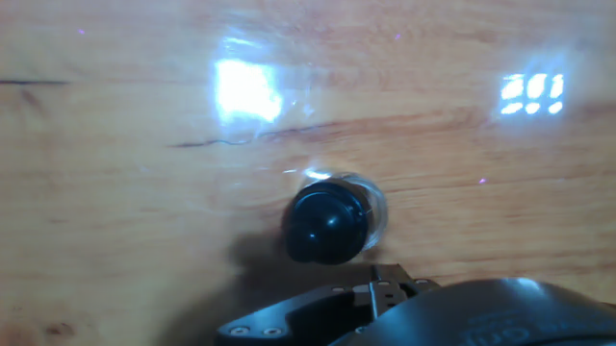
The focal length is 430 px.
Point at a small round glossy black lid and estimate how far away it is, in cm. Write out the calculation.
Pixel: (328, 220)
Edge pixels: (327, 180), (327, 263)
Span in the image = 263 - 180 = 83 px
Actual span ≈ 6.1 cm
Distance from the camera = focal length × actual span / span in the image = 430 × 6.1 / 83 = 31.6 cm
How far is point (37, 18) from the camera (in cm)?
39.1
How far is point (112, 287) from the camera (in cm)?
41.1
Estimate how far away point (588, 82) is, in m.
0.470
